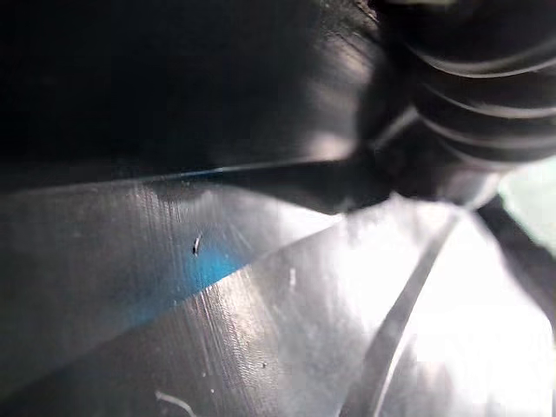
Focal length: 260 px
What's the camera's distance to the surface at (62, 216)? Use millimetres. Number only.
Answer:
106
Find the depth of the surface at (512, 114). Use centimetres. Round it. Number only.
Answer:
11
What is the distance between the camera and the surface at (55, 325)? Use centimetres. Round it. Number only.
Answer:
9
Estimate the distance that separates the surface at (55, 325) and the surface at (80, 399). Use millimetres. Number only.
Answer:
27
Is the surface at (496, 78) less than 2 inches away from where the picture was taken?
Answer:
No.
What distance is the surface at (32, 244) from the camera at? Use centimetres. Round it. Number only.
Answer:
10
